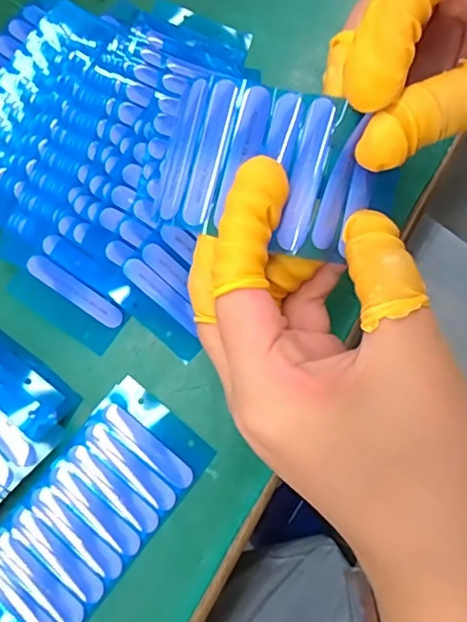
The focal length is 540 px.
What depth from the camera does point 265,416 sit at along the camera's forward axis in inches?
6.23

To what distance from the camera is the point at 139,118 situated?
0.253 meters

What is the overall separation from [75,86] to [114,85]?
1.9cm

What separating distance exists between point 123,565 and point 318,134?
0.199m

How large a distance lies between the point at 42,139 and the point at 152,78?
0.202ft

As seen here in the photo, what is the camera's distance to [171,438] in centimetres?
25.6

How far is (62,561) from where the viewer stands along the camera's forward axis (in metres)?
0.247

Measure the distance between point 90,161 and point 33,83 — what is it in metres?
0.056

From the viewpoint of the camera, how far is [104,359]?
26.3 cm

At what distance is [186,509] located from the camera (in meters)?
0.250

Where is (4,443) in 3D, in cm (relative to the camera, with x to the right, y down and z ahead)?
(-9.8, 5.4, 23.6)

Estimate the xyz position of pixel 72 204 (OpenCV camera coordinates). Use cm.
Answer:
(-7.6, -5.2, 25.0)

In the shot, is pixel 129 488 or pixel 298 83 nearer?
pixel 129 488

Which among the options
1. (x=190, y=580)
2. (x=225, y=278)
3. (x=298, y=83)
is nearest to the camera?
(x=225, y=278)

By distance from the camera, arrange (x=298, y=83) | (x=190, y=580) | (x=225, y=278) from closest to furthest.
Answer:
(x=225, y=278), (x=190, y=580), (x=298, y=83)

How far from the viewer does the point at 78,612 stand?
245mm

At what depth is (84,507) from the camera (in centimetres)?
25.2

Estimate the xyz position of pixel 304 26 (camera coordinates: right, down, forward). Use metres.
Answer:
(0.039, -0.161, 0.289)

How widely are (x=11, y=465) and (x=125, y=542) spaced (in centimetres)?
6.1

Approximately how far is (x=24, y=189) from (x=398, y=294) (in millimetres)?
182

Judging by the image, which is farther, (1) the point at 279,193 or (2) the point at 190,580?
(2) the point at 190,580

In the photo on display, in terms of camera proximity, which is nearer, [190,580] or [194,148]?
[194,148]

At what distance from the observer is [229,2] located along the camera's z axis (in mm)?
287
